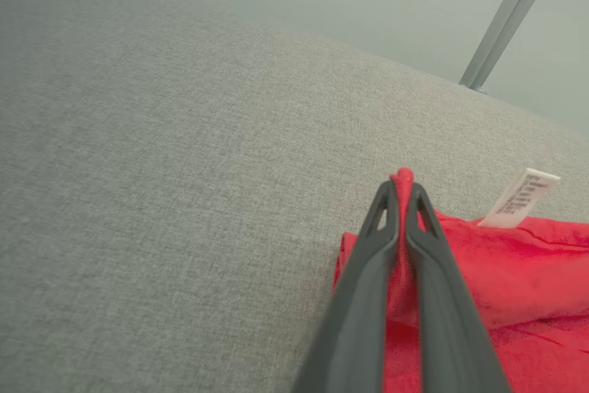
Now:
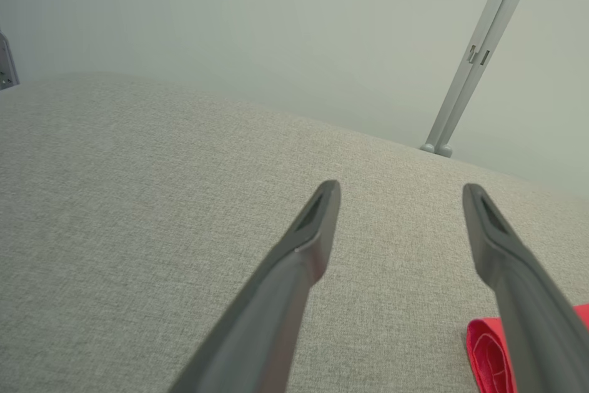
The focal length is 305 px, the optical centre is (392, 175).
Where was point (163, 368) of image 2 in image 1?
[191, 310]
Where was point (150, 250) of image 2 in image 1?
[169, 170]
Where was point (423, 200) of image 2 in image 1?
[474, 138]
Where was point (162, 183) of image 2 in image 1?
[180, 96]
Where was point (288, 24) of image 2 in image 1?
out of view
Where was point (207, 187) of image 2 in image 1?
[232, 104]
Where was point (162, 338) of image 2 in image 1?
[188, 274]
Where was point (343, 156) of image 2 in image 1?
[383, 83]
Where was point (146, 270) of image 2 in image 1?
[165, 193]
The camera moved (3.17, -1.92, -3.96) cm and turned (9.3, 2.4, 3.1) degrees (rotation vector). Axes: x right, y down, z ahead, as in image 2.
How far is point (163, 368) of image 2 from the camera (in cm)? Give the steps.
Same point in image 1: (191, 310)
Lens distortion: too large to triangulate
Depth by eye ≈ 15.1 cm
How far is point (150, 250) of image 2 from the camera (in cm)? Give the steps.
Same point in image 1: (169, 170)
Lens distortion: too large to triangulate
Depth by eye ≈ 19.4 cm
